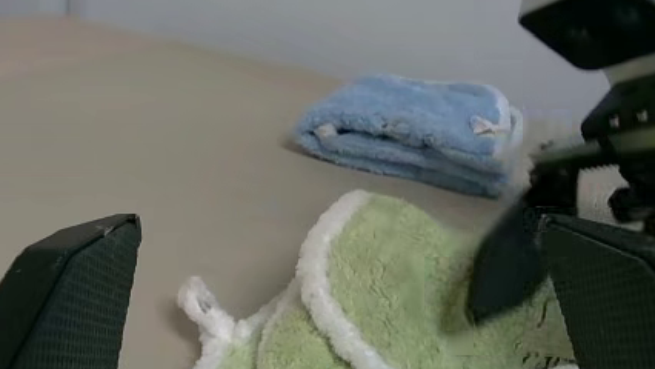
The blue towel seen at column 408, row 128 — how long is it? around 12.6 cm
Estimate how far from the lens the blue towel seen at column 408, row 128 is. It's roughly 37.3 cm from the lens.
